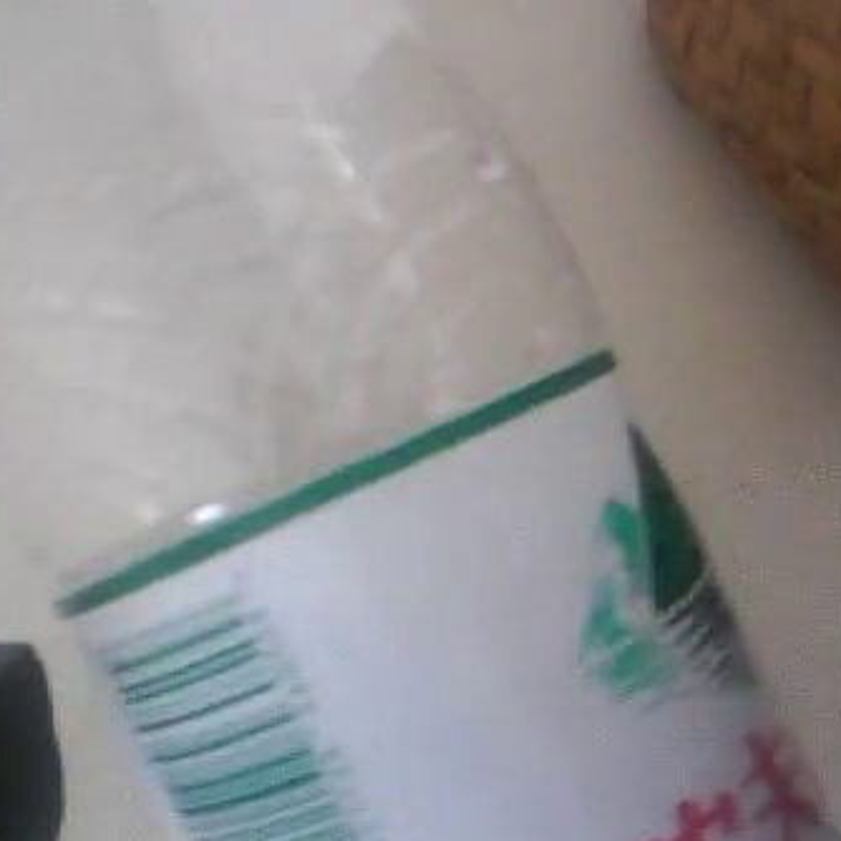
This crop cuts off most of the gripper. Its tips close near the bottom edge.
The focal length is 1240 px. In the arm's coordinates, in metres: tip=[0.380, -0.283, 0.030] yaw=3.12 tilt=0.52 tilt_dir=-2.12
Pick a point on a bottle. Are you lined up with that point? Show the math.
Bottle: pixel (441, 771)
Spot straight below the gripper: (503, 817)
Offset right in the picture ≈ -0.013 m
Offset up in the picture ≈ 0.009 m
Picture right, in the arm's axes = (cos(yaw), sin(yaw)) = (cos(3.12), sin(3.12)) = (-1.000, 0.022)
Picture up, in the arm's axes = (-sin(yaw), cos(yaw)) = (-0.022, -1.000)
Move = offset right × picture right + offset up × picture up = -0.013 × (-1.000, 0.022) + 0.009 × (-0.022, -1.000) = (0.013, -0.009) m
Goal = tip + move = (0.380, -0.283) + (0.013, -0.009) = (0.393, -0.292) m
Length of the move = √(0.013² + (-0.009)²) = 0.016 m
Lined up (within 0.02 m)? 0.016 < 0.02, so yes
